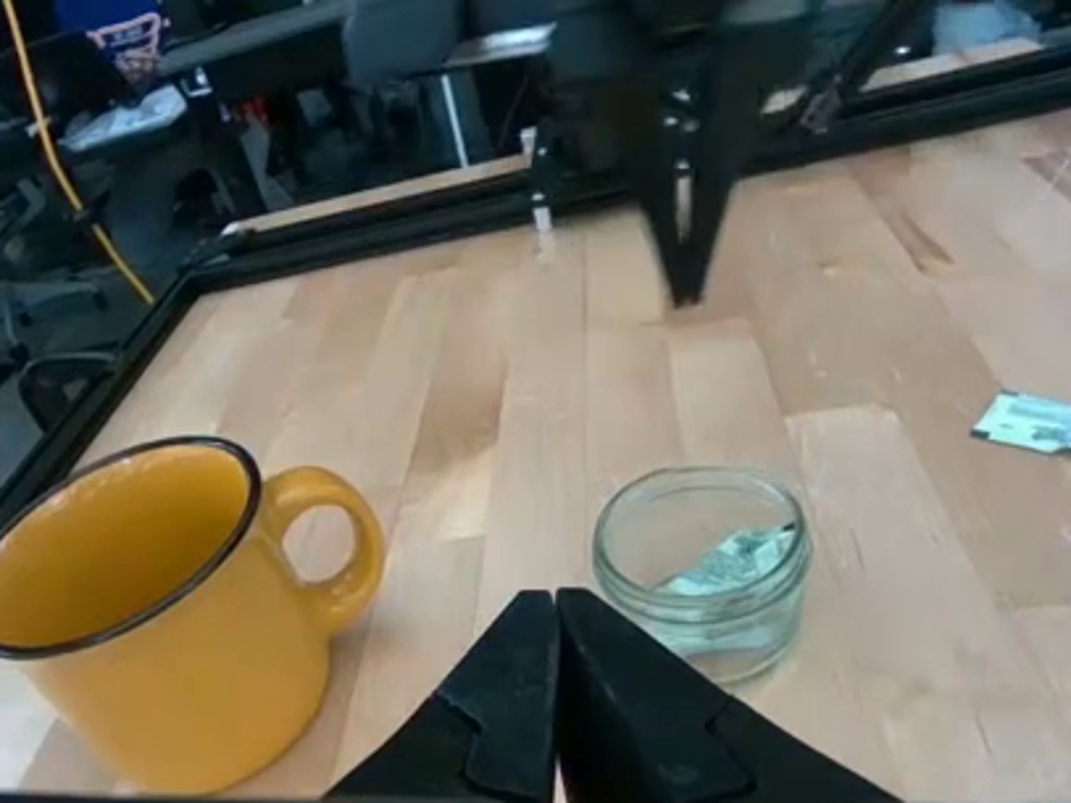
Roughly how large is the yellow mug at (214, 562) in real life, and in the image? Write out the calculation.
True span ≈ 12.1 cm
Edge pixels: (68, 724), (300, 469)
Span in the image = √((300 - 68)² + (724 - 469)²) = 345 px
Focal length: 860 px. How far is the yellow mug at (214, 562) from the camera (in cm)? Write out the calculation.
Depth = focal length · true span / span in the image = 860 · 12.1 / 345 = 30.2 cm
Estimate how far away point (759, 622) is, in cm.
28.5
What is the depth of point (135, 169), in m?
2.06
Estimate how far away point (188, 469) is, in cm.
34.1
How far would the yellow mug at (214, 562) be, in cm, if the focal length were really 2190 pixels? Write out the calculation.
Depth = focal length · true span / span in the image = 2190 · 12.1 / 345 = 76.8 cm
